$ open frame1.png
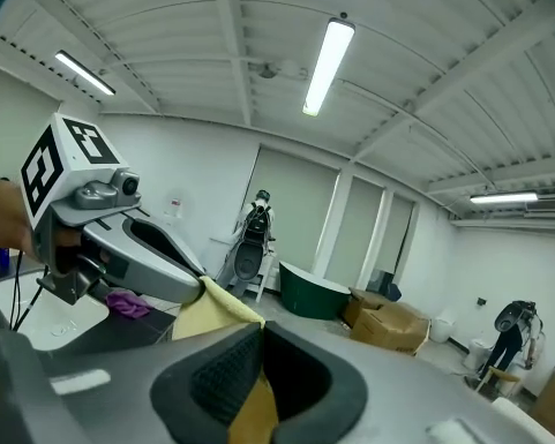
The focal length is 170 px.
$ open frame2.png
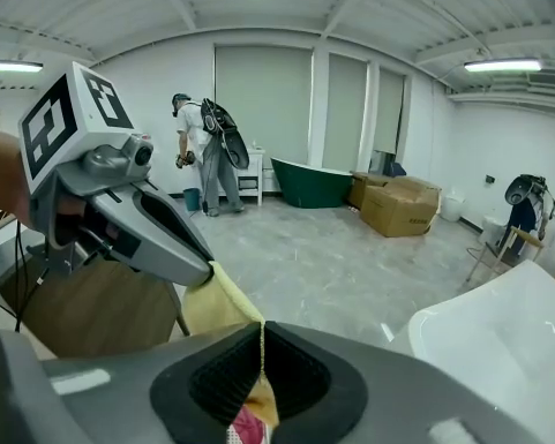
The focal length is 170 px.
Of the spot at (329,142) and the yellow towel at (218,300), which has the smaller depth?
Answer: The closer one is the yellow towel at (218,300).
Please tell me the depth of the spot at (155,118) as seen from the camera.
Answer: I'd estimate 2.32 m.
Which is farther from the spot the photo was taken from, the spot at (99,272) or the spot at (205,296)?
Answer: The spot at (99,272), it's more distant.
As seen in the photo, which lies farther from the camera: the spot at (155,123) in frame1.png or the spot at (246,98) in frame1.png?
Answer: It would be the spot at (155,123) in frame1.png.
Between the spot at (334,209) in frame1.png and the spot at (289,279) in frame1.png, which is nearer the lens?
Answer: Should be the spot at (289,279) in frame1.png.
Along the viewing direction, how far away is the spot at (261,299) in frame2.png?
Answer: 1.02 m or so.
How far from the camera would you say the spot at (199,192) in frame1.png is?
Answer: I'd estimate 3.00 m.
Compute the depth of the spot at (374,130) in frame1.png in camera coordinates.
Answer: I'd say 2.37 m.
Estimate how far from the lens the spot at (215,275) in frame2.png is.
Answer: I'd say 0.14 m.
